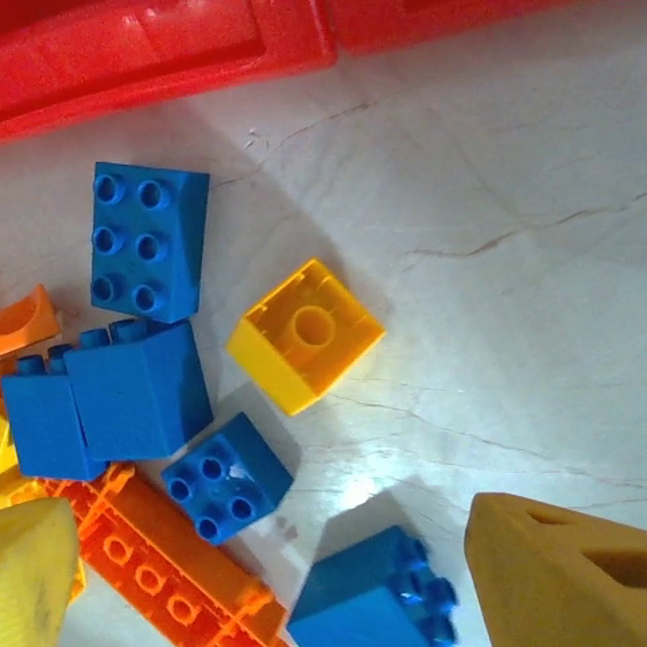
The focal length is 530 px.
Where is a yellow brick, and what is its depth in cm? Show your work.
Position in the image: (297, 343)
Opposite edges: (255, 382), (349, 293)
Apparent size = √((349 - 255)² + (382 - 293)²) = 129 px
Physical size ≈ 3.9 cm
Depth = focal length × physical size / apparent size = 530 × 3.9 / 129 = 16.0 cm
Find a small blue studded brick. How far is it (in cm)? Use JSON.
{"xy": [374, 593], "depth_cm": 15.2}
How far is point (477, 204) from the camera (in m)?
0.148
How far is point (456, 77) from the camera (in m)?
0.143
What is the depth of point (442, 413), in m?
0.164
